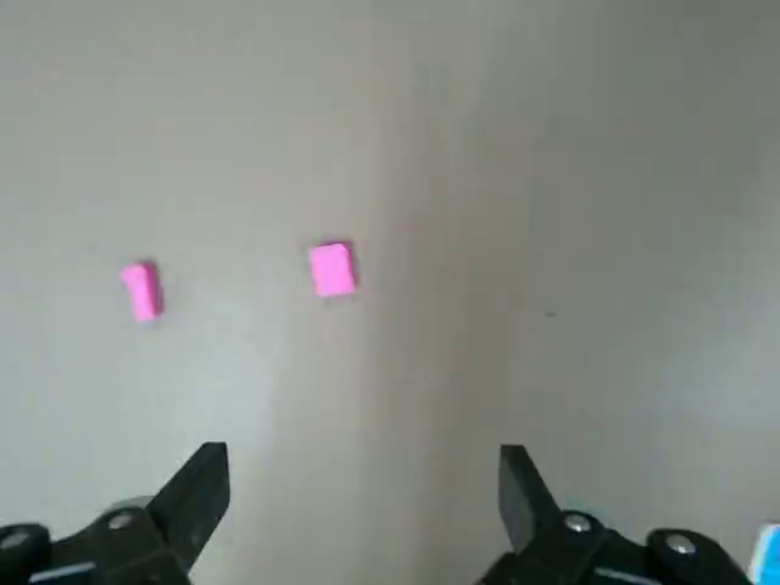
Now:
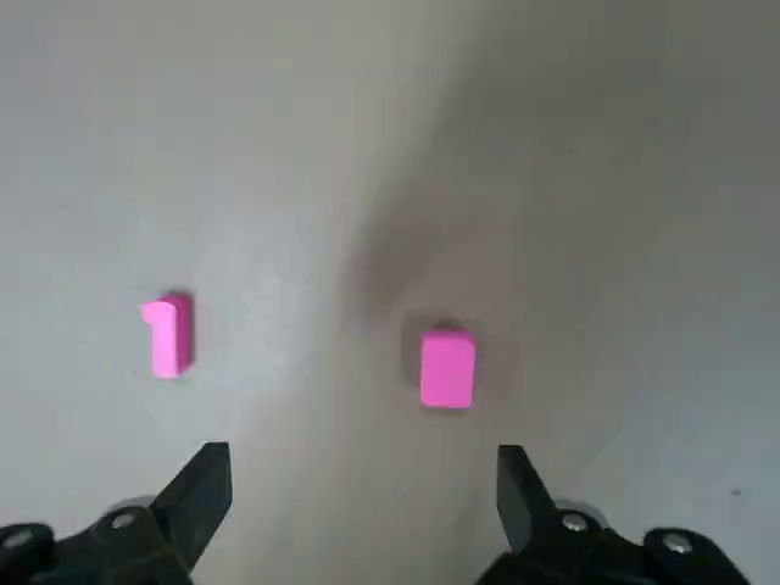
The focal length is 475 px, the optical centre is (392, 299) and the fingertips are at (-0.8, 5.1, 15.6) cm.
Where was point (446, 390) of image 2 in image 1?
[333, 282]
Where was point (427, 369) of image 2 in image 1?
[317, 270]
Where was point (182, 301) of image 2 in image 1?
[149, 266]
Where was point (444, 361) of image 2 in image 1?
[327, 262]
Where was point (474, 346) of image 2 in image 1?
[345, 247]
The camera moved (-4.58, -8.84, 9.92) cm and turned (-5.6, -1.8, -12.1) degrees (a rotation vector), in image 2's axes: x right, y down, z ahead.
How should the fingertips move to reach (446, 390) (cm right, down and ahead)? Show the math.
Match in image 1: (333, 282)
Lens distortion: small
Without the rotation = (333, 282) rotated by (5.6, 1.8, 12.1) degrees = (357, 225)
Parallax in y = 225 - 390 = -165 px
Pixels from centre = 225 - 299 = -74 px
Depth = (focal length · move down - pixels from centre · move ahead) / parallax = (475 · (-8.84) - (-74) · 9.92) / (-165) = (-4199 - (-734.08)) / (-165) = -3464.92 / (-165) = 21.0 cm
Right of the camera = (x - centre x) · depth / focal length = (446 - 392) · 21.0 / 475 = 2.4 cm
Down from the camera = (y - centre y) · depth / focal length = (390 - 299) · 21.0 / 475 = 4.0 cm
Offset = (right, down, depth) - fingertips = (2.4, 4.0, 21.0) - (-0.8, 5.1, 15.6) = (3.2, -1.1, 5.4) cm
Would the fingertips close on that exact spot? no
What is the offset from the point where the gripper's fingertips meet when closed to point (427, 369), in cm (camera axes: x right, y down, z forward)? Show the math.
Match in image 1: (317, 270)
Lens distortion: small
Without the rotation = (317, 270) rotated by (5.6, 1.8, 12.1) degrees = (344, 210)
Parallax in y = 210 - 369 = -159 px
Pixels from centre = 210 - 299 = -89 px
Depth = (focal length · move down - pixels from centre · move ahead) / parallax = (475 · (-8.84) - (-89) · 9.92) / (-159) = (-4199 - (-882.88)) / (-159) = -3316.12 / (-159) = 20.9 cm
Right of the camera = (x - centre x) · depth / focal length = (427 - 392) · 20.9 / 475 = 1.5 cm
Down from the camera = (y - centre y) · depth / focal length = (369 - 299) · 20.9 / 475 = 3.1 cm
Offset = (right, down, depth) - fingertips = (1.5, 3.1, 20.9) - (-0.8, 5.1, 15.6) = (2.3, -2.0, 5.3) cm
Would the fingertips close on that exact spot? no
